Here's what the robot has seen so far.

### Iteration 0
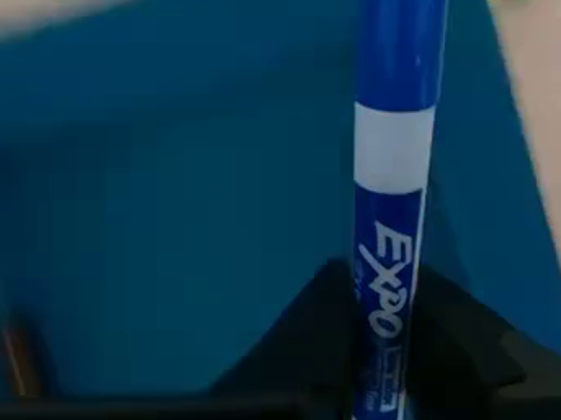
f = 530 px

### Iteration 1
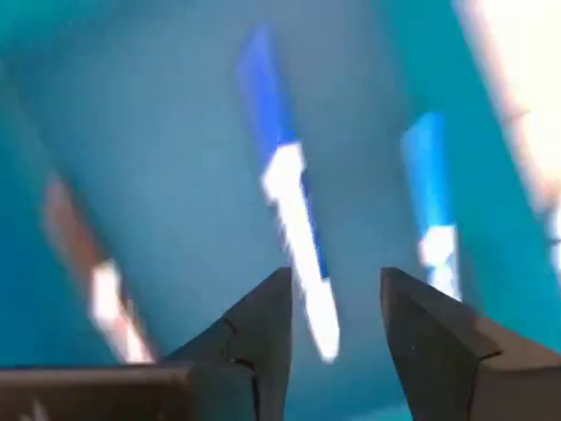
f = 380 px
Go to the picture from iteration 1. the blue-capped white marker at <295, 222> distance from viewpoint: 178 mm
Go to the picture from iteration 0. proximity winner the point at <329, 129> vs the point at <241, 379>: the point at <241, 379>
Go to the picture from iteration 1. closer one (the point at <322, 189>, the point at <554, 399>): the point at <554, 399>
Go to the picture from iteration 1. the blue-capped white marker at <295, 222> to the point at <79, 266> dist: 109 mm
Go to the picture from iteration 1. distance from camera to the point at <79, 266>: 190 mm
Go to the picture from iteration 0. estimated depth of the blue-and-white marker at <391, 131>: 66 mm
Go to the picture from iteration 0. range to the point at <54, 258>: 206 mm
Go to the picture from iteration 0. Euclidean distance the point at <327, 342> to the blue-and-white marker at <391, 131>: 29 mm
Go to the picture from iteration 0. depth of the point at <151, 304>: 204 mm
